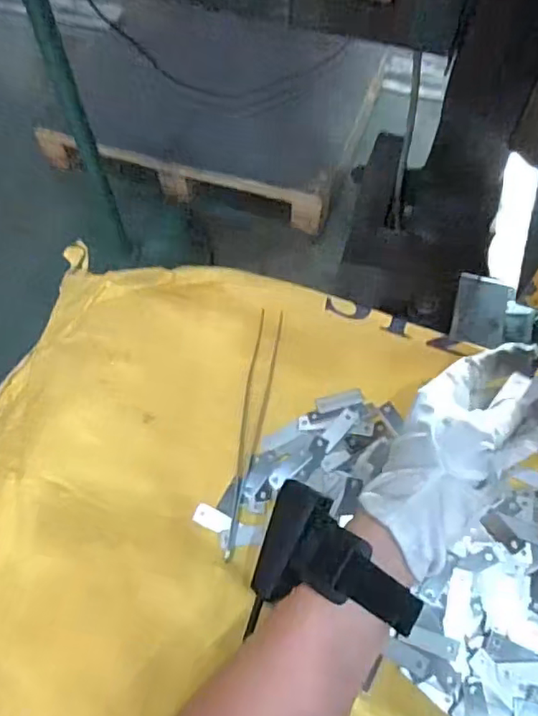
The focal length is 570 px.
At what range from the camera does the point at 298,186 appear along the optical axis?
1310mm

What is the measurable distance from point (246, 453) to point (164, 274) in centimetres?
16.3

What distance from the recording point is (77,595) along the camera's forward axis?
364 millimetres

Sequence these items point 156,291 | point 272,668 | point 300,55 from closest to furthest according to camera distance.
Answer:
point 272,668
point 156,291
point 300,55

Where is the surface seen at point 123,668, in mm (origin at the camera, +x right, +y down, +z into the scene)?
(-87, 187, 347)

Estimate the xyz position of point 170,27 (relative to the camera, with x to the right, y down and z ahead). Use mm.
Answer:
(-297, -997, 1682)

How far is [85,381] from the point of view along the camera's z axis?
418 millimetres

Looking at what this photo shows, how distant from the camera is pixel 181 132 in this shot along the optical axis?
4.280 feet

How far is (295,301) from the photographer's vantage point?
0.463 meters

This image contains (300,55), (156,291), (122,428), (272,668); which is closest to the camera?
(272,668)

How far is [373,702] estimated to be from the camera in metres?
0.337

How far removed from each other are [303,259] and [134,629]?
1092 mm

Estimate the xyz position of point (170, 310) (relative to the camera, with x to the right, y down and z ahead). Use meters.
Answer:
(-0.077, -0.037, 0.444)

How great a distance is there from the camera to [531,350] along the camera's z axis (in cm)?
38.2

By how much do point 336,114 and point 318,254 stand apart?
31.3 centimetres

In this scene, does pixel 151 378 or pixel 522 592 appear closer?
pixel 522 592

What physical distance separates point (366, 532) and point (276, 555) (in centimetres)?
6.9

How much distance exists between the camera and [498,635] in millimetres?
354

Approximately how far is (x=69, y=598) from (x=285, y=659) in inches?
6.01

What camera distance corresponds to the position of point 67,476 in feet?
1.267

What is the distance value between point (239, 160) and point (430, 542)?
116.0 cm

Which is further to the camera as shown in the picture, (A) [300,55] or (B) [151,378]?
(A) [300,55]

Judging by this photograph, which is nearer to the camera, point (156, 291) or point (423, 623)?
point (423, 623)
